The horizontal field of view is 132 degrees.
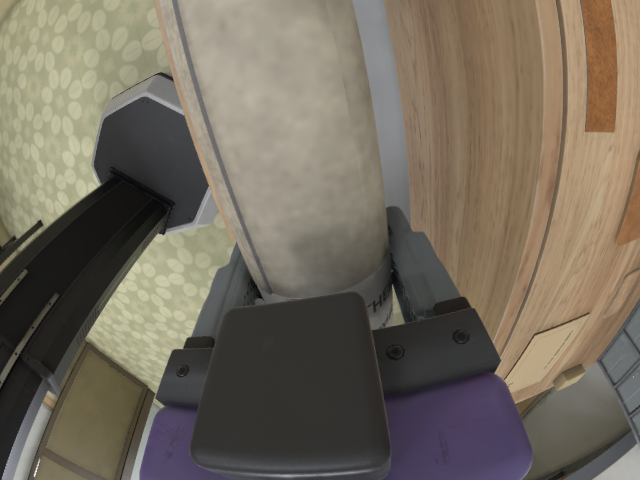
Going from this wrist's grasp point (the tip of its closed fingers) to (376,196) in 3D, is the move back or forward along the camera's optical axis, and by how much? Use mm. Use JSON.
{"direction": "back", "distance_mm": 58}

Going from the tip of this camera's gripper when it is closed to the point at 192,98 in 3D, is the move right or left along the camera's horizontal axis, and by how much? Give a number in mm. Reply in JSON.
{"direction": "left", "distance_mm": 40}

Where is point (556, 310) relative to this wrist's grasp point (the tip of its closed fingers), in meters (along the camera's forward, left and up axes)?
(0.044, -0.237, -0.071)

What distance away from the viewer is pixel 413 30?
248mm

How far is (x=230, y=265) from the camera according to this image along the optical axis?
12.9 centimetres

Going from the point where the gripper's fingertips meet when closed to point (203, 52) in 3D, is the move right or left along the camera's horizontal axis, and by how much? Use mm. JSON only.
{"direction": "left", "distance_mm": 33}

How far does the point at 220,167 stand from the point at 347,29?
0.194ft

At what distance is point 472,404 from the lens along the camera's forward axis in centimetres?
4.6

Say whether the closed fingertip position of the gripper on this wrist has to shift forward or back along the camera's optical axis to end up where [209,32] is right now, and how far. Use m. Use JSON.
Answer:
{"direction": "back", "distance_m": 0.101}

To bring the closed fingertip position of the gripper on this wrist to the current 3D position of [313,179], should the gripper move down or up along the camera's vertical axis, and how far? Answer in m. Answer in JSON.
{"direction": "up", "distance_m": 0.018}

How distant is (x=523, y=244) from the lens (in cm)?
16.2

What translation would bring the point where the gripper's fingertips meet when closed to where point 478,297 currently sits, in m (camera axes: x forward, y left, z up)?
(0.095, -0.164, -0.059)

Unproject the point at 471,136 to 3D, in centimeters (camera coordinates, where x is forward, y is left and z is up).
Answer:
(20.8, -13.3, 9.1)

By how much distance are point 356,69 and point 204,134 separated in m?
0.05

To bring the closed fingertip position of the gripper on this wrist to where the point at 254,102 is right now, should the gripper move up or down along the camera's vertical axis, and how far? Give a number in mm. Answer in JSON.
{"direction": "up", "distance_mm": 38}

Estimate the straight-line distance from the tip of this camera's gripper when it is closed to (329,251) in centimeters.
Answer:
6.2

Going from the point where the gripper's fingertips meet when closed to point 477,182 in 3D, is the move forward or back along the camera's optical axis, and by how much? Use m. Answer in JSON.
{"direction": "forward", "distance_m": 0.060}

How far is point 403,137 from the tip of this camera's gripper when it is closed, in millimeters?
527

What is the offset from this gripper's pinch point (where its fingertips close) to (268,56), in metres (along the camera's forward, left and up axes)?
(-0.097, 0.014, 0.048)

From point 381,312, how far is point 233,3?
0.437 feet
